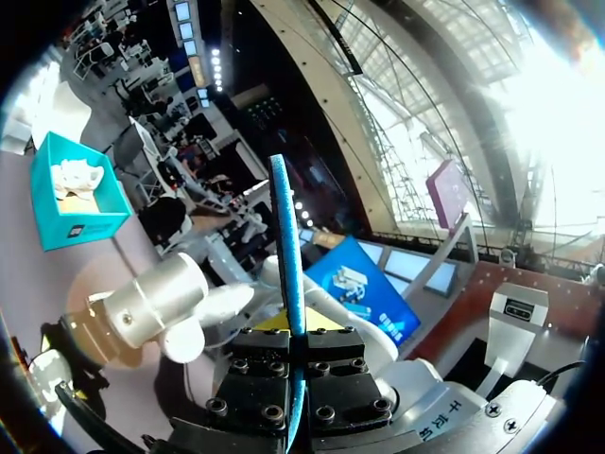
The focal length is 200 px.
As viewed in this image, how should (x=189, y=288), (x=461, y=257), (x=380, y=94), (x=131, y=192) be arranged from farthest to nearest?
(x=380, y=94)
(x=461, y=257)
(x=131, y=192)
(x=189, y=288)

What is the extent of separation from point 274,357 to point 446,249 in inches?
94.26

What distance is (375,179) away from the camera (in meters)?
5.17

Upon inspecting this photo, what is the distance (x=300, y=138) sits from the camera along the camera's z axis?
5.14m

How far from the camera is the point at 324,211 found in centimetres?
557.2

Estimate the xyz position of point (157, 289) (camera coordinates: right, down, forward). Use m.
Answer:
(-0.218, 0.088, 0.238)

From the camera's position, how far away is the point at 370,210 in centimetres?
545.3

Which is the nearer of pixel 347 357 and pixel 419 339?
pixel 347 357

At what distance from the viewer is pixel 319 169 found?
17.663 ft

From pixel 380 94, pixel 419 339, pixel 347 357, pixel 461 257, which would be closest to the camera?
pixel 347 357

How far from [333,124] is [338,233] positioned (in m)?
3.02

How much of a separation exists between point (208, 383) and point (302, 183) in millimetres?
5204

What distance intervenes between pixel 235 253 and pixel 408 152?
4.46 metres

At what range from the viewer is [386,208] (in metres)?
5.50

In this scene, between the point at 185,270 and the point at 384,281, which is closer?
the point at 185,270

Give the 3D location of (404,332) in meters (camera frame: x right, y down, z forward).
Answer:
(0.874, 0.853, 1.377)

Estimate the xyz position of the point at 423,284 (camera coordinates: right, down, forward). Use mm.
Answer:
(1264, 544, 1745)

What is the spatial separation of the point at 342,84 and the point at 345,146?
1.71 m

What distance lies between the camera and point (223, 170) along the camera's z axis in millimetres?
4639

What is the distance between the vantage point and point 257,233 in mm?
3410

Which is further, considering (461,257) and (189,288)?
(461,257)

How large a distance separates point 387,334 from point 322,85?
5.22 meters

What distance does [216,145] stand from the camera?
14.984 feet
